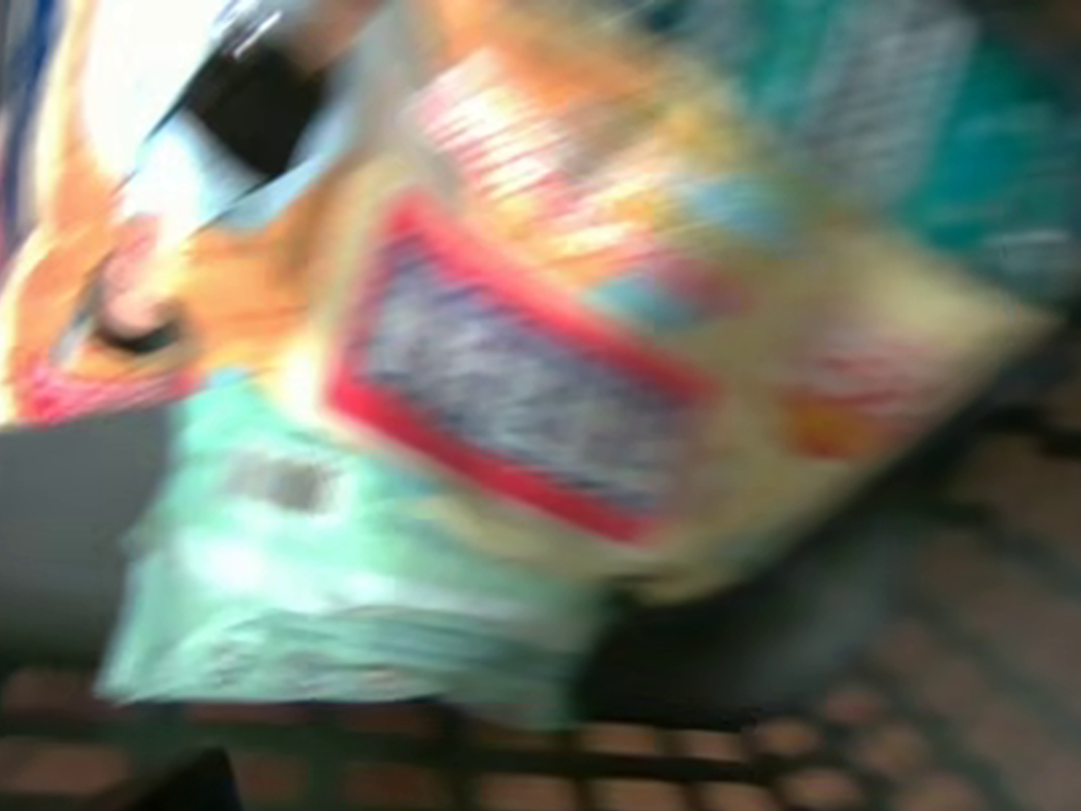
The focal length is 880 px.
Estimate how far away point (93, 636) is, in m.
0.213
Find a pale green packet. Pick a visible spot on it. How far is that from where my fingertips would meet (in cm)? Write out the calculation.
Where the fingertips would meet: pixel (650, 798), depth ≈ 9.5 cm
Pale green packet: pixel (309, 596), depth ≈ 21.0 cm
Ahead = object depth - fingertip depth = 21.0 - 9.5 = 11.5 cm
Right of the fingertips ≈ -8.3 cm
Down from the fingertips ≈ -0.8 cm
Distance = sqrt(ahead^2 + right^2 + down^2) = sqrt(11.5^2 + (-8.3)^2 + (-0.8)^2) = 14.2 cm
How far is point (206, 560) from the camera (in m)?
0.206
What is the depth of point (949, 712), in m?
0.261
